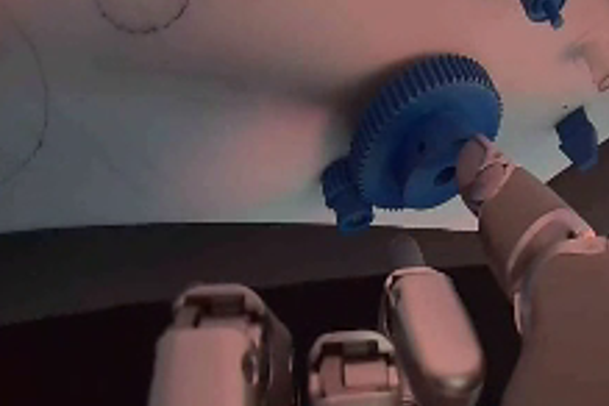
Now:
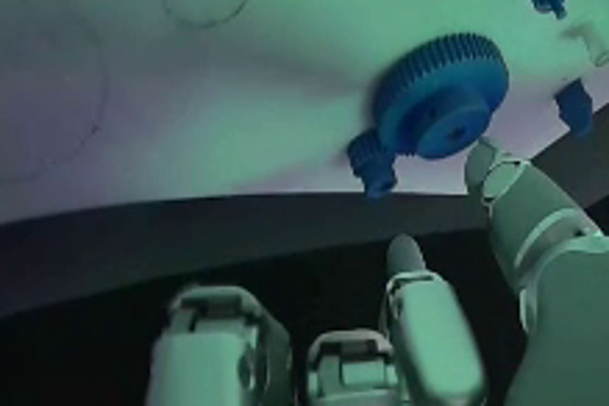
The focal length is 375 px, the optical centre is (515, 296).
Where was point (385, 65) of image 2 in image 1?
[356, 82]
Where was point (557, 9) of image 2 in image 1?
[553, 17]
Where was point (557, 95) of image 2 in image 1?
[557, 125]
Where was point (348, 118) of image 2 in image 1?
[317, 142]
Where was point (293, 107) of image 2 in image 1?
[255, 128]
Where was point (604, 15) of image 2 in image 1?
out of view
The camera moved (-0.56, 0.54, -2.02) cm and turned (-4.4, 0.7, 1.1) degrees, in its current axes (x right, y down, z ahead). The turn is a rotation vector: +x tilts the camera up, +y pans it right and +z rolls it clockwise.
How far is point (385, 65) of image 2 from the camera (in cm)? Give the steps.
In image 1: (356, 82)
Lens distortion: too large to triangulate
Depth by eye: about 12.3 cm
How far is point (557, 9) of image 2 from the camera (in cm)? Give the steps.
In image 1: (553, 17)
Lens distortion: too large to triangulate
Depth by eye: about 10.8 cm
